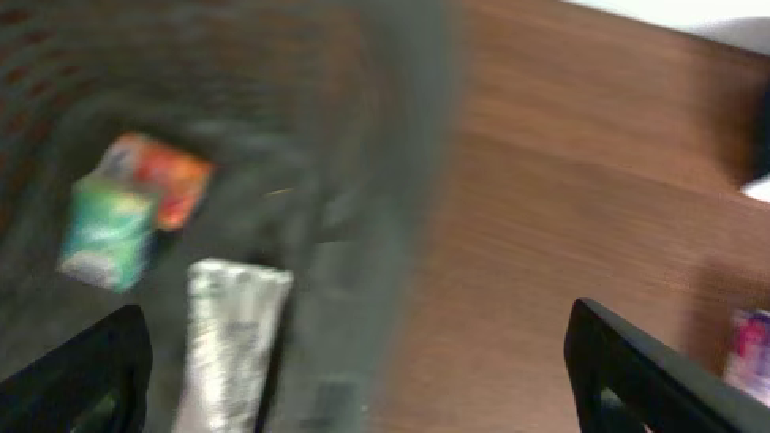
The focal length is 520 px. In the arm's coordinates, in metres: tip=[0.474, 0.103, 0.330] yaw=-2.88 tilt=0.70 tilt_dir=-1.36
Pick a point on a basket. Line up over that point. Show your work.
Basket: pixel (98, 0)
Spot straight below the gripper: (349, 311)
Error right in the image ≈ -0.136 m
Error up in the image ≈ 0.153 m
Image right, in the arm's axes = (cos(yaw), sin(yaw)) = (cos(-2.88), sin(-2.88)) = (-0.966, -0.259)
Image up, in the arm's axes = (-sin(yaw), cos(yaw)) = (0.259, -0.966)
Move = error right * image right + error up * image up = -0.136 * (-0.966, -0.259) + 0.153 * (0.259, -0.966) = (0.171, -0.113) m
Goal = tip + move = (0.474, 0.103) + (0.171, -0.113) = (0.645, -0.010) m
Length of the move = sqrt(0.171^2 + (-0.113)^2) = 0.205 m
Lined up before moving (within 0.02 m)? 0.205 >= 0.02, so no
